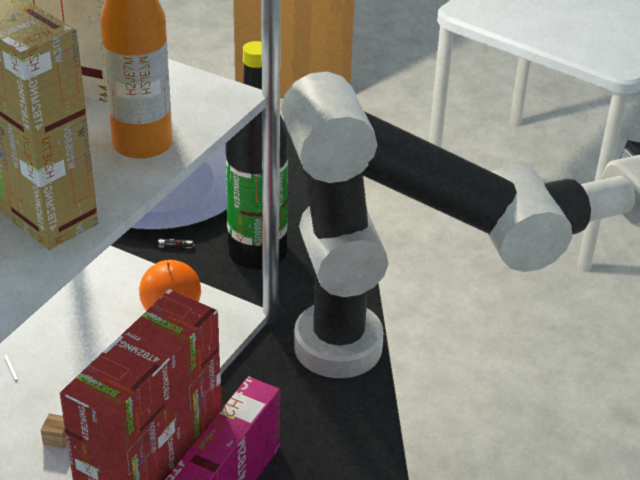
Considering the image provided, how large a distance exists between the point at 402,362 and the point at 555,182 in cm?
104.6

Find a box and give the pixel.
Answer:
(146, 394)

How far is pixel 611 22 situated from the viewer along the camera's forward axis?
2.43 meters

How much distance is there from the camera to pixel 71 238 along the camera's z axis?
1.10 meters

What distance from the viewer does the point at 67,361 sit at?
4.659 ft

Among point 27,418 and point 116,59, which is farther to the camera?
point 27,418

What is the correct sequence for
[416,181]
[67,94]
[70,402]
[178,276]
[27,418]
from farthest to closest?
[178,276] > [27,418] > [416,181] > [70,402] > [67,94]

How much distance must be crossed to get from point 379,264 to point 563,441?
3.214 feet

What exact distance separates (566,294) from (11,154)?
1.63m

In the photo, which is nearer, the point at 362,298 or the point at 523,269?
the point at 523,269

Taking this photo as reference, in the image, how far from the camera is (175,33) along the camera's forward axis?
10.711 ft

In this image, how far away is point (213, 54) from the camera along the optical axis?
318.6cm

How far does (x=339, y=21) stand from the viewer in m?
2.91

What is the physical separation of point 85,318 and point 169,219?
211 millimetres

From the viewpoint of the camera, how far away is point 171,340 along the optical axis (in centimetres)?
115.1

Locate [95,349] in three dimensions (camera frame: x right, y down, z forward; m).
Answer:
(-0.261, 0.127, 1.437)

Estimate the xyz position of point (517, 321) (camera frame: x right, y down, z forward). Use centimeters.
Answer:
(38.8, 16.0, 242.4)

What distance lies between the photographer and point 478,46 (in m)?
3.25
